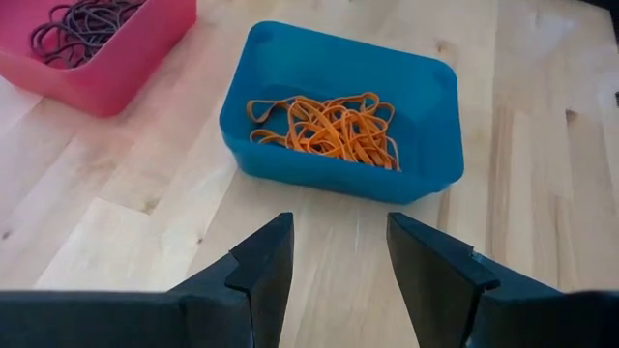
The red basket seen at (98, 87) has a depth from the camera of 24.6 cm.
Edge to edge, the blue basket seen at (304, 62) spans 18.5 cm.
